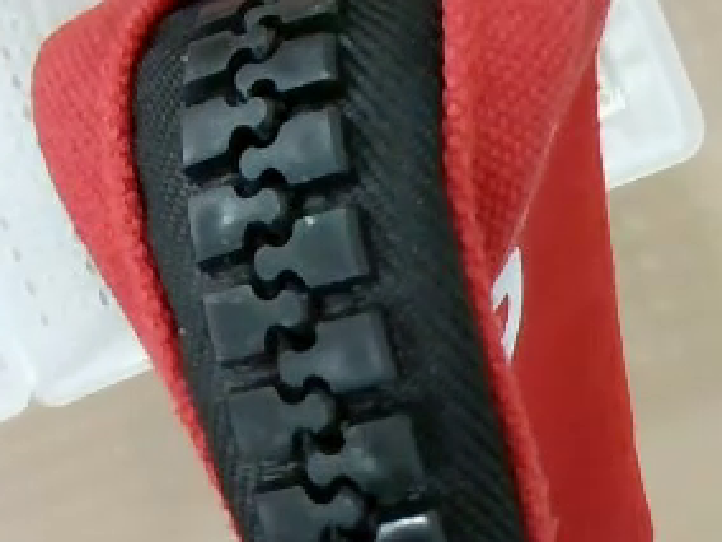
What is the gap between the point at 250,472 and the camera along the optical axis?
0.07m

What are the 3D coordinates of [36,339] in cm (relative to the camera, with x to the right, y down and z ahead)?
(-10.4, 2.1, 28.2)

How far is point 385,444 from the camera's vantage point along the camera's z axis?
0.216ft

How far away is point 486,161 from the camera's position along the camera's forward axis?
0.236ft

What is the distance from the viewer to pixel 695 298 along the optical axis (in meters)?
0.31

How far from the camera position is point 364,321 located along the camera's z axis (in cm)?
6.5

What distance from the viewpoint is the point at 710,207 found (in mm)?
300

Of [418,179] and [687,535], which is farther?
[687,535]

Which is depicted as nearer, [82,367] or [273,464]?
[273,464]

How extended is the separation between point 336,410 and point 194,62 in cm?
3.0

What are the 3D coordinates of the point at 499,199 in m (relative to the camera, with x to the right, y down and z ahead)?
(0.011, -0.006, 0.073)

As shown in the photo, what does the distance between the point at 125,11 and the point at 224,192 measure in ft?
0.09

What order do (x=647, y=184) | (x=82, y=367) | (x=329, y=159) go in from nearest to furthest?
(x=329, y=159), (x=82, y=367), (x=647, y=184)

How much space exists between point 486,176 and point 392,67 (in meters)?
0.01

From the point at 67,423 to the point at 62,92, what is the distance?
30.7 cm

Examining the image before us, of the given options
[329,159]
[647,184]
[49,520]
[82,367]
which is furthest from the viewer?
[49,520]

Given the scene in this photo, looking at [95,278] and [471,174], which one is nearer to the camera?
[471,174]

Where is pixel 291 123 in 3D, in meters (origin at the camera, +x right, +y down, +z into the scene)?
(-0.005, -0.011, 0.066)

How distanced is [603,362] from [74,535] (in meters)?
0.29

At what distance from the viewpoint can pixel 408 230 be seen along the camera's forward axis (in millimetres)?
67

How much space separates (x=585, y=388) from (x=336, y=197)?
9.7 centimetres

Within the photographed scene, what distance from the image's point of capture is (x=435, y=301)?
6.6cm

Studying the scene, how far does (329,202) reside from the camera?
6.7cm
